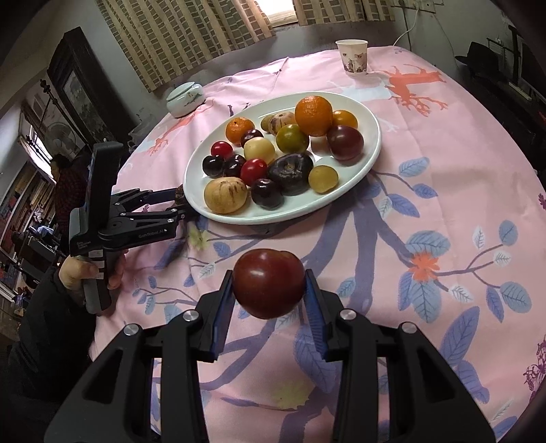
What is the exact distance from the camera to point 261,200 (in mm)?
200

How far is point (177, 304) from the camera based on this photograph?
18.9 cm

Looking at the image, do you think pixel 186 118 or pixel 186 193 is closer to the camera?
pixel 186 193

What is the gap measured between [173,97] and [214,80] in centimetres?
73.5

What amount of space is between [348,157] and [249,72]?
0.617m

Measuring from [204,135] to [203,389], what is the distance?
1.357 feet

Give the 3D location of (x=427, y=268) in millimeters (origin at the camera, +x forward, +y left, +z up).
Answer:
(128, -124, -36)

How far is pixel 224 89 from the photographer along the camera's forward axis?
566 mm

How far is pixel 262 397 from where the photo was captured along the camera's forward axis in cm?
11.5

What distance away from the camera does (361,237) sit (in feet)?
0.549

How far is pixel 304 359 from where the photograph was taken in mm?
127

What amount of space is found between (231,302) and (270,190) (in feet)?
0.393

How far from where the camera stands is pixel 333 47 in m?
0.784

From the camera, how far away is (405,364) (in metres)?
0.047

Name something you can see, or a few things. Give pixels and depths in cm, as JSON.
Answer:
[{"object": "dark red plum", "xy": [269, 283], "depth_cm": 9.6}]

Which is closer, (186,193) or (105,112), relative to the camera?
(186,193)

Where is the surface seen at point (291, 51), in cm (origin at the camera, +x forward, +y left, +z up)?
(85.2, -11.4, 92.8)

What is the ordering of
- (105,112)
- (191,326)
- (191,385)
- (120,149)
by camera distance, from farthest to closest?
(105,112)
(120,149)
(191,326)
(191,385)
